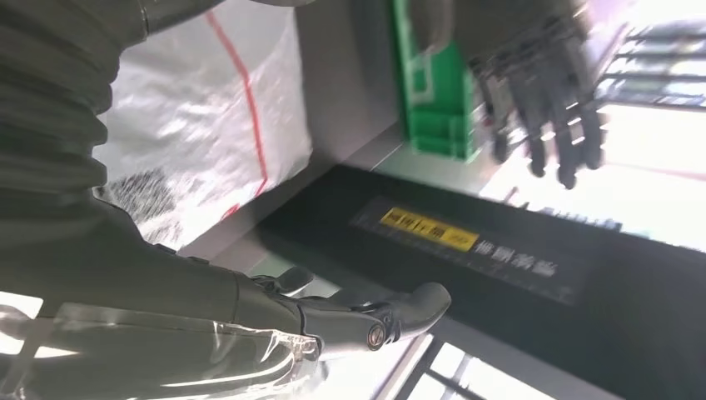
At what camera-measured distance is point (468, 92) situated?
56.1 centimetres

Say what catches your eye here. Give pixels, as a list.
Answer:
- package (200, 117)

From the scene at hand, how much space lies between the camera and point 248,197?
0.390m

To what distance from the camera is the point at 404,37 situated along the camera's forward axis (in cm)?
53.6
